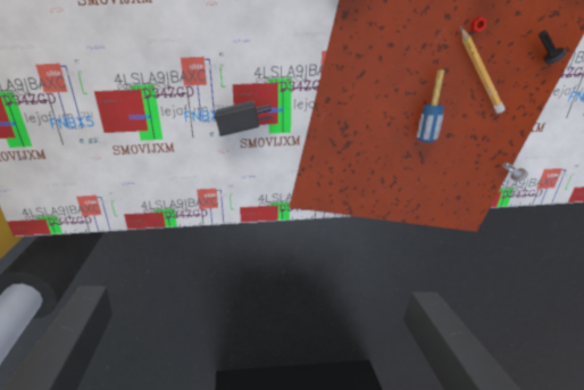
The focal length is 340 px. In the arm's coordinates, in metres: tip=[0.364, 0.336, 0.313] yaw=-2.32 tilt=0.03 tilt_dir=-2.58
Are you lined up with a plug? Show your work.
Plug: at (240, 117)
Where the gripper would land: (239, 123)
Gap right in the picture ≈ 0.001 m
Gap up in the picture ≈ 0.006 m
Picture right, in the arm's axes = (cos(yaw), sin(yaw)) = (cos(-2.32), sin(-2.32)) = (-0.681, -0.732)
Picture up, in the arm's axes = (-sin(yaw), cos(yaw)) = (0.732, -0.681)
Move = gap right × picture right + gap up × picture up = 0.001 × (-0.681, -0.732) + 0.006 × (0.732, -0.681) = (0.004, -0.005) m
New position = tip + move = (0.364, 0.336) + (0.004, -0.005) = (0.368, 0.331) m
Length of the move = √(0.004² + (-0.005)²) = 0.006 m
Lined up (within 0.02 m)? 0.006 < 0.02, so yes
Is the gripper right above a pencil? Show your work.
Pencil: at (482, 71)
Where the gripper would land: (239, 123)
Gap right in the picture ≈ 0.285 m
Gap up in the picture ≈ 0.064 m
Picture right, in the arm's axes = (cos(yaw), sin(yaw)) = (cos(-2.32), sin(-2.32)) = (-0.681, -0.732)
Picture up, in the arm's axes = (-sin(yaw), cos(yaw)) = (0.732, -0.681)
Move = gap right × picture right + gap up × picture up = 0.285 × (-0.681, -0.732) + 0.064 × (0.732, -0.681) = (-0.147, -0.252) m
New position = tip + move = (0.364, 0.336) + (-0.147, -0.252) = (0.217, 0.084) m
Length of the move = √((-0.147)² + (-0.252)²) = 0.292 m
Lined up (within 0.02 m)? 0.292 ≥ 0.02, so no
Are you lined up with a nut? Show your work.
Nut: at (475, 24)
Where the gripper would land: (239, 123)
Gap right in the picture ≈ 0.260 m
Gap up in the picture ≈ 0.111 m
Picture right, in the arm's axes = (cos(yaw), sin(yaw)) = (cos(-2.32), sin(-2.32)) = (-0.681, -0.732)
Picture up, in the arm's axes = (-sin(yaw), cos(yaw)) = (0.732, -0.681)
Move = gap right × picture right + gap up × picture up = 0.260 × (-0.681, -0.732) + 0.111 × (0.732, -0.681) = (-0.096, -0.266) m
New position = tip + move = (0.364, 0.336) + (-0.096, -0.266) = (0.268, 0.070) m
Length of the move = √((-0.096)² + (-0.266)²) = 0.283 m
Lined up (within 0.02 m)? 0.283 ≥ 0.02, so no
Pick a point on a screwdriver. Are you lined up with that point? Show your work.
Screwdriver: at (432, 114)
Where the gripper would land: (239, 123)
Gap right in the picture ≈ 0.231 m
Gap up in the picture ≈ 0.015 m
Picture right, in the arm's axes = (cos(yaw), sin(yaw)) = (cos(-2.32), sin(-2.32)) = (-0.681, -0.732)
Picture up, in the arm's axes = (-sin(yaw), cos(yaw)) = (0.732, -0.681)
Move = gap right × picture right + gap up × picture up = 0.231 × (-0.681, -0.732) + 0.015 × (0.732, -0.681) = (-0.146, -0.179) m
New position = tip + move = (0.364, 0.336) + (-0.146, -0.179) = (0.218, 0.157) m
Length of the move = √((-0.146)² + (-0.179)²) = 0.231 m
Lined up (within 0.02 m)? 0.231 ≥ 0.02, so no
